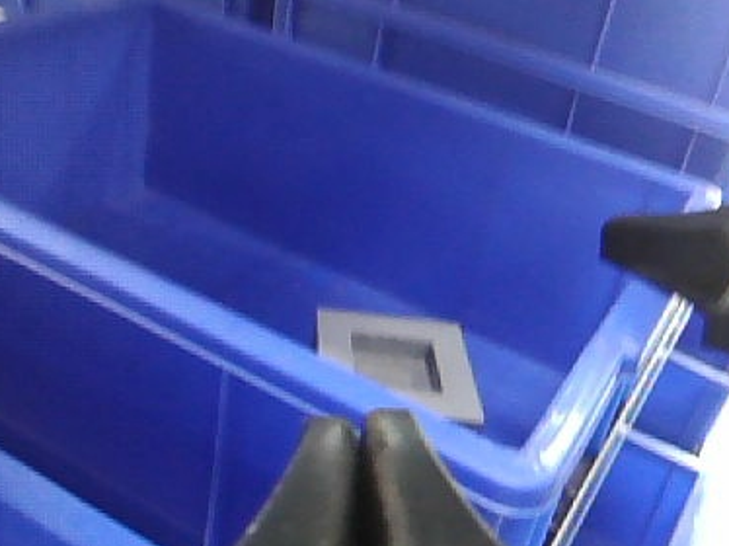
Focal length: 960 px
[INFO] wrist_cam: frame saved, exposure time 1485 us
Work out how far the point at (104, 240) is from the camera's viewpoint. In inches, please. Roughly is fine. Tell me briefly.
29 inches or so.
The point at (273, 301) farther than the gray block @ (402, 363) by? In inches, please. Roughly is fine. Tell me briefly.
Something like 5 inches.
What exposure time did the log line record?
1485 us
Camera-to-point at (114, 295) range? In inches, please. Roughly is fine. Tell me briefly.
Roughly 17 inches from the viewpoint.
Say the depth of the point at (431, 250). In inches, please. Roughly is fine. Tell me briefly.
29 inches from the camera.
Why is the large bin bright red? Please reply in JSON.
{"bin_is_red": false, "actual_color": "blue"}
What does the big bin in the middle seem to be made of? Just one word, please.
Plastic
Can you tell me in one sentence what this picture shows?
A gripper's dark fingertips are in front of a blue bin that holds a flat gray square piece with a square recess in it.
